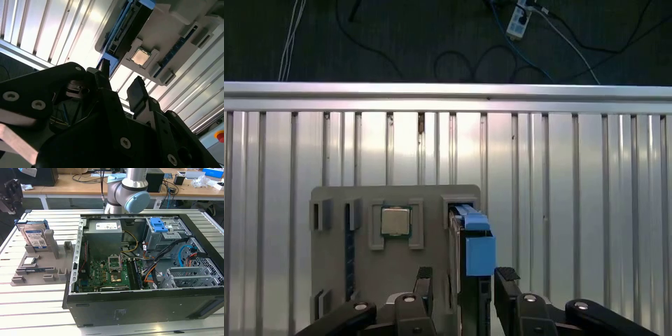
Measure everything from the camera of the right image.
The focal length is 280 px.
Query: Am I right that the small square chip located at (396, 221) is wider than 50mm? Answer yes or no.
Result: No.
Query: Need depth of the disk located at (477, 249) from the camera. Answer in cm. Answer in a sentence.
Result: Seen from the camera, the disk located at (477, 249) lies at a depth of 19.0cm.
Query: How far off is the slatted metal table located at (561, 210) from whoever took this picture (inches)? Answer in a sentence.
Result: The depth of the slatted metal table located at (561, 210) is 13.9in.
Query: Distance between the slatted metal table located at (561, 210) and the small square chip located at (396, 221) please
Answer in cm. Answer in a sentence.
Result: The actual distance between the slatted metal table located at (561, 210) and the small square chip located at (396, 221) is close to 20.7cm.
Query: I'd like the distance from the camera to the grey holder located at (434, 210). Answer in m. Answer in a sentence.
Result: Seen from the camera, the grey holder located at (434, 210) lies at a depth of 0.339m.
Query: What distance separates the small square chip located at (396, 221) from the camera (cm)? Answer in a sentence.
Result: Relative to the camera, the small square chip located at (396, 221) sits at a depth of 32.5cm.
